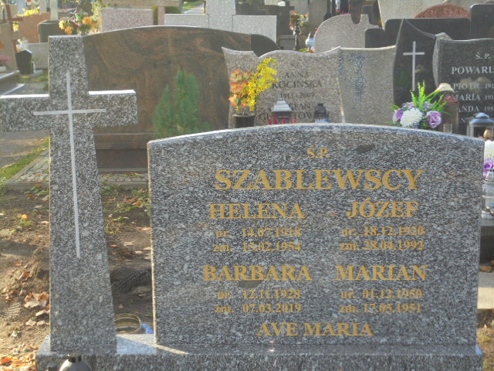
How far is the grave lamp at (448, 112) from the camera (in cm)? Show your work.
Edge pixels: (445, 82), (452, 133)
Actual size ≈ 28.8 cm
Size in pixels = √((452 - 445)² + (133 - 82)²) = 51 px
Focal length ≈ 910 px
Distance from the camera = focal length × actual size / size in pixels = 910 × 28.8 / 51 = 513.9 cm
